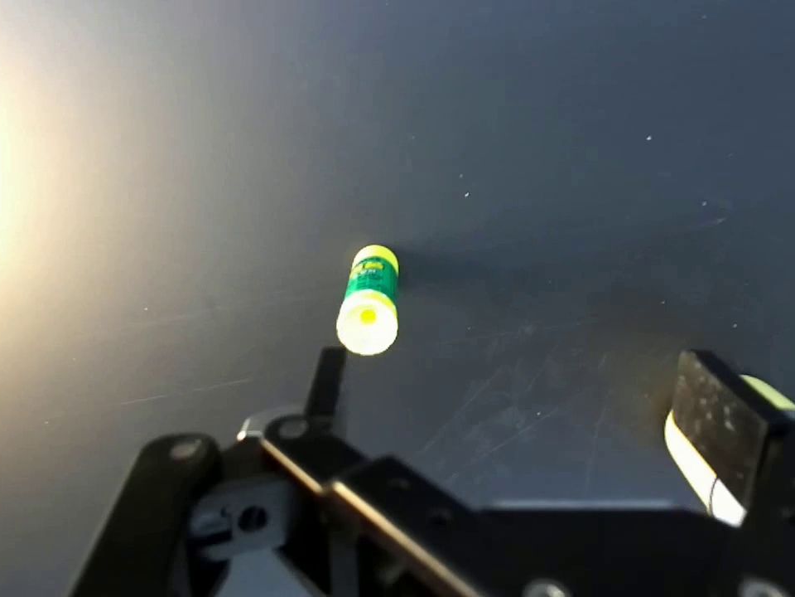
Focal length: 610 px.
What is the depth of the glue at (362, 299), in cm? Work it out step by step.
Actual size ~ 2.7 cm
Edges: (343, 299), (394, 300)
Size in pixels = sqrt((394 - 343)**2 + (300 - 299)**2) = 51 px
Depth = focal length * actual size / size in pixels = 610 * 2.7 / 51 = 32.3 cm
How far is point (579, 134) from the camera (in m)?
0.39
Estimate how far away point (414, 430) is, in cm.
46.4
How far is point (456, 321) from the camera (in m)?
0.43
